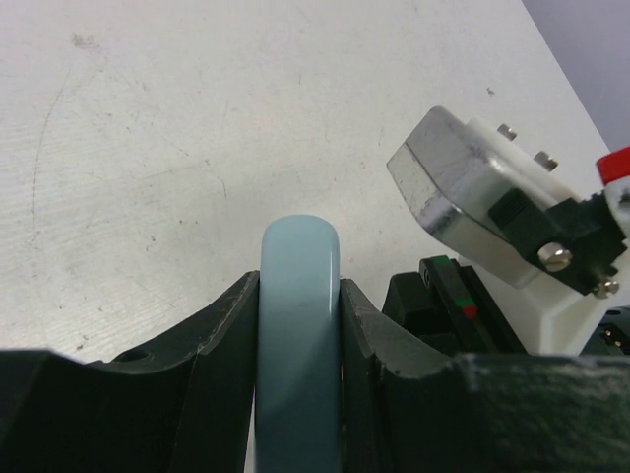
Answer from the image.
Looking at this photo, is pixel (329, 254) or pixel (191, 241) farther from where the picture was taken?
Answer: Pixel (191, 241)
Is pixel (605, 207) nearer the camera than pixel (69, 136), or is it the reverse?
Answer: Pixel (605, 207)
depth of pixel (325, 119)
Answer: Around 37.4 cm
